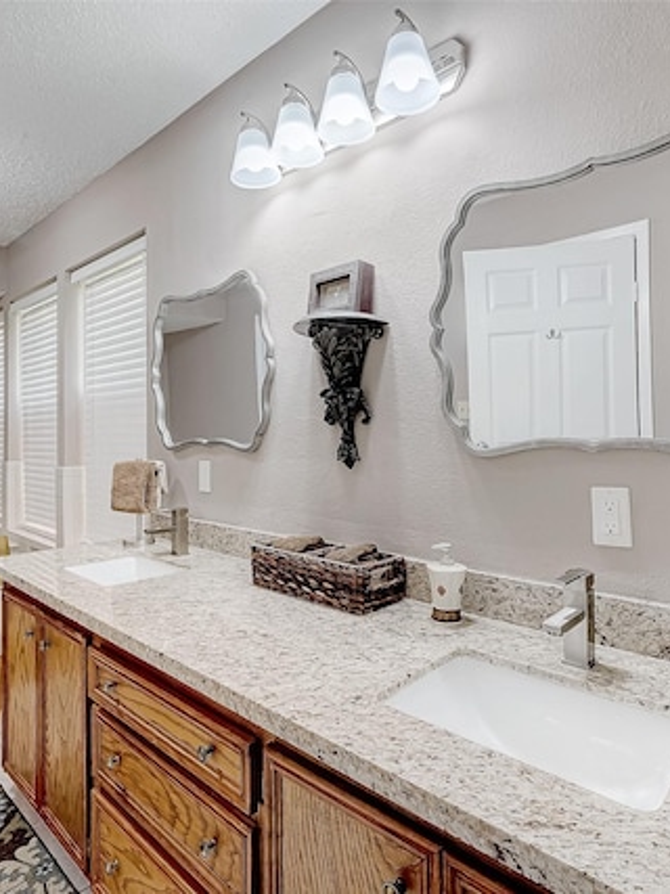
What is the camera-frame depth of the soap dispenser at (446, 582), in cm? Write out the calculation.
Opposite edges: (446, 542), (446, 622)
Physical span across the view ≈ 18.0 cm
Span in pixels = 622 - 542 = 80 px
Focal length ≈ 570 px
Depth = focal length · physical span / span in pixels = 570 · 18.0 / 80 = 128.2 cm
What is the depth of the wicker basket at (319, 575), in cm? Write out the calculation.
Opposite edges: (251, 573), (407, 586)
Physical span across the view ≈ 38.9 cm
Span in pixels = √((407 - 251)² + (586 - 573)²) = 157 px
Depth = focal length · physical span / span in pixels = 570 · 38.9 / 157 = 141.2 cm
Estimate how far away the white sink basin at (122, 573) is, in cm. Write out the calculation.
Opposite edges: (66, 567), (179, 570)
Physical span across the view ≈ 37.7 cm
Span in pixels = √((179 - 66)² + (570 - 567)²) = 113 px
Depth = focal length · physical span / span in pixels = 570 · 37.7 / 113 = 190.2 cm
